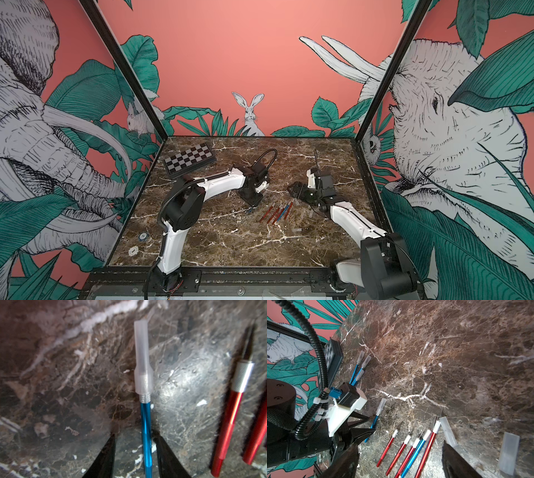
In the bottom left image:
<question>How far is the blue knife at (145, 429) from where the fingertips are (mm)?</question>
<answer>The separation between the fingertips and the blue knife at (145, 429) measures 18 millimeters.</answer>
